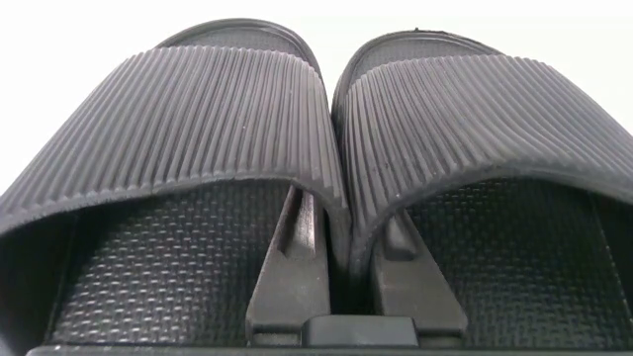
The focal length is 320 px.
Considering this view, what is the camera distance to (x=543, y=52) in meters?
0.222

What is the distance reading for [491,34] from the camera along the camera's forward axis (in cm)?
22.7

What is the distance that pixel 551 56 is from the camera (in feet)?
0.726
